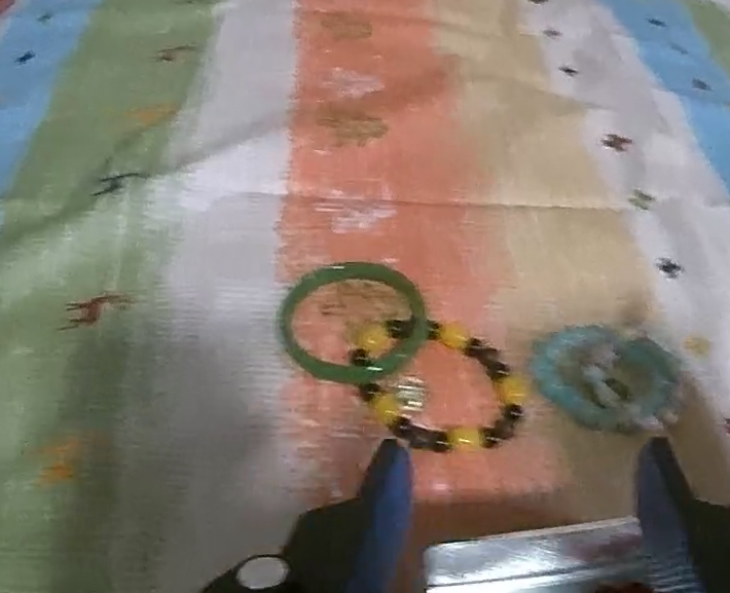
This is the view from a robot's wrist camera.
Pixel (196, 107) is at a depth of 41.2 centimetres.
Comparing pixel (464, 56) and pixel (623, 329), the smaller distance from the camera belongs to pixel (623, 329).
The distance from the camera to pixel (581, 226) comes out to 37.6 centimetres.
